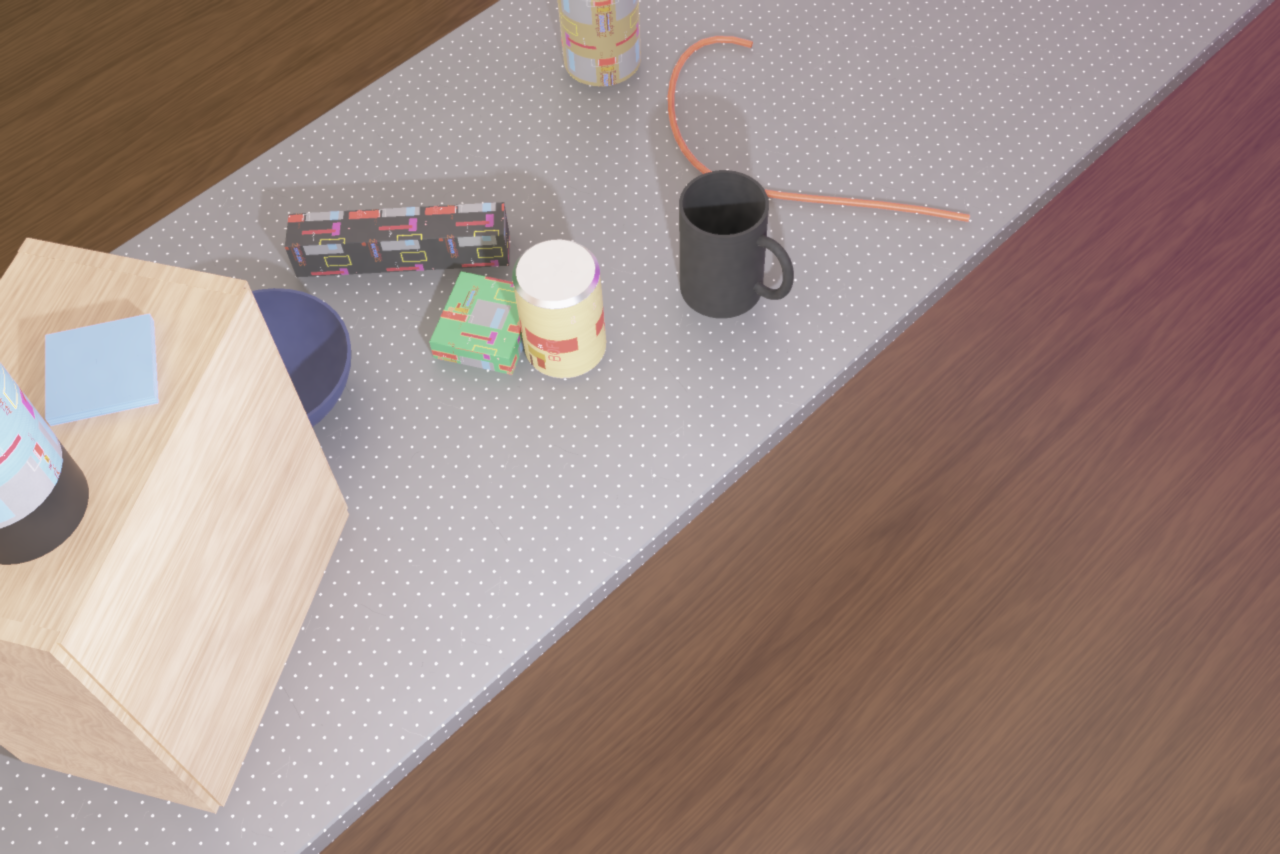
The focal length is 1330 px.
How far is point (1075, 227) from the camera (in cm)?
247.7
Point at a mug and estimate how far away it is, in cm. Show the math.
Pixel: (727, 261)
Opposite edges: (699, 175), (748, 310)
Apparent size = sqrt((748 - 699)^2 + (310 - 175)^2) = 144 px
Physical size: about 13.2 cm
Distance from the camera = focal length * physical size / apparent size = 1330 * 13.2 / 144 = 121.9 cm
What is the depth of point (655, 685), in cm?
202.0
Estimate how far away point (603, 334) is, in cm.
117.8
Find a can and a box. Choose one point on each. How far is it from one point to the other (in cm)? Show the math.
Can: at (560, 308), depth: about 110.1 cm
Box: at (480, 325), depth: about 119.3 cm
Offset across the image: about 7.8 cm
Depth offset = 119.3 - 110.1 = 9.2 cm
Distance = sqrt(offset across the image^2 + depth offset^2) = sqrt(7.8^2 + 9.2^2) = 12.1 cm
